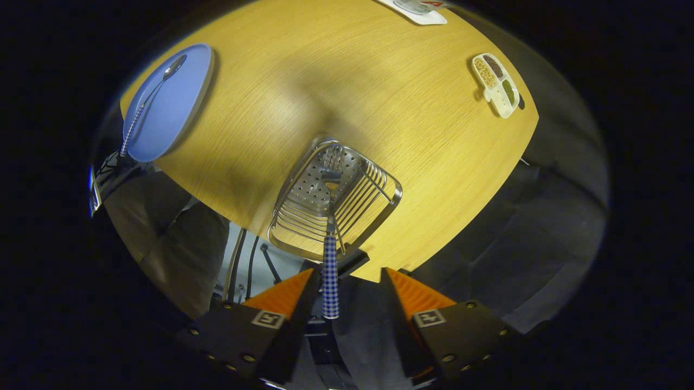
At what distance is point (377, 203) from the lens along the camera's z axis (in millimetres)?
256

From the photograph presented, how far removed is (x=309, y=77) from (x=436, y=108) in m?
0.179

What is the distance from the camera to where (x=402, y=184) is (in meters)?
0.251

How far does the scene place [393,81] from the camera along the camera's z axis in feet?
0.566

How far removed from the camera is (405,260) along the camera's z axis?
1.147 feet

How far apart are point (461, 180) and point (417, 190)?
0.098 metres

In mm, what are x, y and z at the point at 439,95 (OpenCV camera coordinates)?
(130, -181, 191)

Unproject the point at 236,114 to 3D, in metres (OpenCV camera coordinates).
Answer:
(-0.135, -0.118, 0.151)

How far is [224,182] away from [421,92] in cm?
30.0

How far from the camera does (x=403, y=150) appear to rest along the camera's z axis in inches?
8.89

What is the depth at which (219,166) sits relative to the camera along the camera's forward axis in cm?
17.6

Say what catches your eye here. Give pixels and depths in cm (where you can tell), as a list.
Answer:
- wire cutlery holder (340, 200)
- blue plate (171, 102)
- fork (330, 254): 13.9 cm
- divided snack tray (496, 85)
- wooden desk (352, 92): 17.3 cm
- spoon (171, 70)

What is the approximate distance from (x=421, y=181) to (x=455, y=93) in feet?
0.594

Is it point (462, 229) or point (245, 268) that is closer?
point (462, 229)

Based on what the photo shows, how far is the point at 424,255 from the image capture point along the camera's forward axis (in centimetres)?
35.9

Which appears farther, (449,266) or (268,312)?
(449,266)

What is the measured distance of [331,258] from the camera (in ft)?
0.449

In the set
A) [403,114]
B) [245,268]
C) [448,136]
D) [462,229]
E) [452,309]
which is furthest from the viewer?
[245,268]
